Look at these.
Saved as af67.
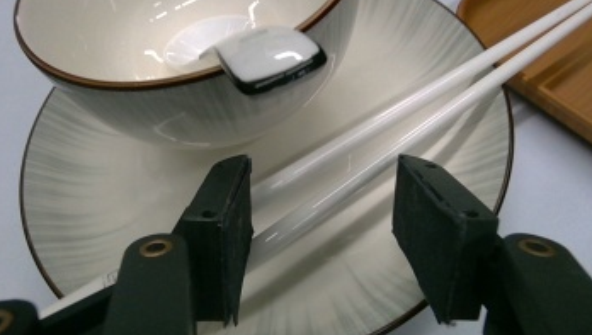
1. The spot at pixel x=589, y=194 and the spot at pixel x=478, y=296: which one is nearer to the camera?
The spot at pixel x=478, y=296 is nearer the lens.
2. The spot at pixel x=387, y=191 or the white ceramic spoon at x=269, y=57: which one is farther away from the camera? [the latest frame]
Farther: the spot at pixel x=387, y=191
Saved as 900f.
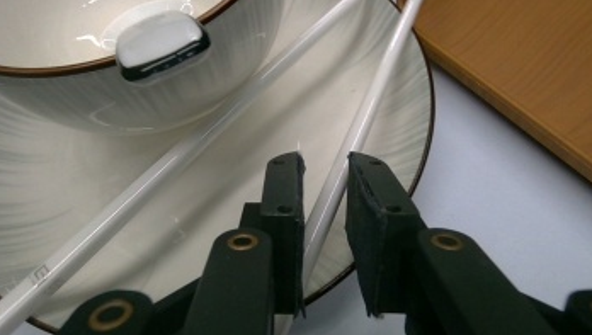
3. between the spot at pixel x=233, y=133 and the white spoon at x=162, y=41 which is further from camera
Looks like the spot at pixel x=233, y=133.
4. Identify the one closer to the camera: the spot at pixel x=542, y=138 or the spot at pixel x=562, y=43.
the spot at pixel x=542, y=138
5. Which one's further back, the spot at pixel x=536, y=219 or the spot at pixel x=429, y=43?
It would be the spot at pixel x=429, y=43.
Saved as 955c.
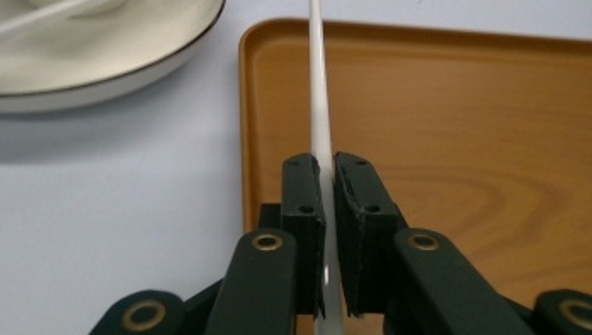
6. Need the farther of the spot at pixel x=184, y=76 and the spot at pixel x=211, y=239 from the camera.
It's the spot at pixel x=184, y=76.
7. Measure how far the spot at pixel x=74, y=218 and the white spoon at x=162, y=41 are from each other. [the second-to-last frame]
Roughly 10.3 centimeters.
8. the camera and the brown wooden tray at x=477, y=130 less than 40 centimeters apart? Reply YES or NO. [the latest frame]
YES
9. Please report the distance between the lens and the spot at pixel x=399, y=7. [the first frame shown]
About 16.6 centimeters.
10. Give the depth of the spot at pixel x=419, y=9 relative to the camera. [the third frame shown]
28.5 centimeters from the camera.
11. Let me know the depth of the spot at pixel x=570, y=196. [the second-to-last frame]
Roughly 13.8 centimeters.
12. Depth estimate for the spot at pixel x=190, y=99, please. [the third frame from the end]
I'd say 9.3 centimeters.
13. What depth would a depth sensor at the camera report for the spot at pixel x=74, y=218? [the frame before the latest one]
About 13.9 centimeters from the camera.
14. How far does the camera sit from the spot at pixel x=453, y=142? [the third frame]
I'd estimate 19.3 centimeters.
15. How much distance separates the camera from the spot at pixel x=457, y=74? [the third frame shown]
I'd estimate 23.3 centimeters.
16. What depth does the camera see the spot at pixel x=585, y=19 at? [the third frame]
Maybe 32.1 centimeters.
